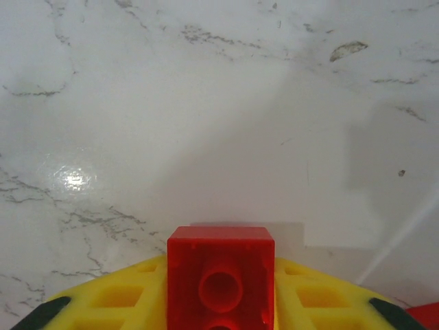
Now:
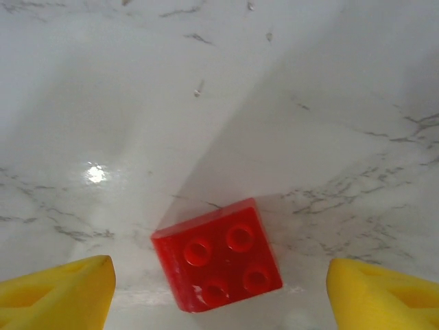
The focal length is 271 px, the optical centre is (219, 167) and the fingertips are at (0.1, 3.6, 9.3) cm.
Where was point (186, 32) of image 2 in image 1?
[401, 105]
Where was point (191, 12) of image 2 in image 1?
[408, 84]
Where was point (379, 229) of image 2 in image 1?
out of view
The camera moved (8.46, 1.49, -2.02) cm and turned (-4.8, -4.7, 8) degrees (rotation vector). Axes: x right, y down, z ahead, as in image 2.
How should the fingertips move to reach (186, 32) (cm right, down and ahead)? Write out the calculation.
Same point in image 1: (401, 105)
Lens distortion: small
Without the rotation = (401, 105) rotated by (4.8, 4.7, -8) degrees = (428, 47)
Disparity in x = 428 − 186 = 242 px
Pixels from centre = 428 − 219 = 209 px
Depth = (focal length × move right − pixels from centre × move ahead) / disparity = (271 × 8.46 − 209 × (-2.02)) / 242 = (2292.66 − (-422.18)) / 242 = 2714.84 / 242 = 11.2 cm
Right of the camera = (x − centre x) × depth / focal length = (186 − 219) × 11.2 / 271 = -1.4 cm
Down from the camera = (y − centre y) × depth / focal length = (32 − 167) × 11.2 / 271 = -5.6 cm
From the fingertips = (right, down, depth) − fingertips = (-1.4, -5.6, 11.2) − (0.1, 3.6, 9.3) = (-1.5, -9.2, 1.9) cm
Would closing now pinch that exact spot? no
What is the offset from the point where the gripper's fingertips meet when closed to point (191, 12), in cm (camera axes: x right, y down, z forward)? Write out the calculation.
Same point in image 1: (408, 84)
Lens distortion: small
Without the rotation = (408, 84) rotated by (4.8, 4.7, -8) degrees = (434, 22)
Disparity in x = 434 − 191 = 243 px
Pixels from centre = 434 − 219 = 215 px
Depth = (focal length × move right − pixels from centre × move ahead) / disparity = (271 × 8.46 − 215 × (-2.02)) / 243 = (2292.66 − (-434.3)) / 243 = 2726.96 / 243 = 11.2 cm
Right of the camera = (x − centre x) × depth / focal length = (191 − 219) × 11.2 / 271 = -1.2 cm
Down from the camera = (y − centre y) × depth / focal length = (12 − 167) × 11.2 / 271 = -6.4 cm
From the fingertips = (right, down, depth) − fingertips = (-1.2, -6.4, 11.2) − (0.1, 3.6, 9.3) = (-1.3, -10.0, 1.9) cm
Would closing now pinch that exact spot? no
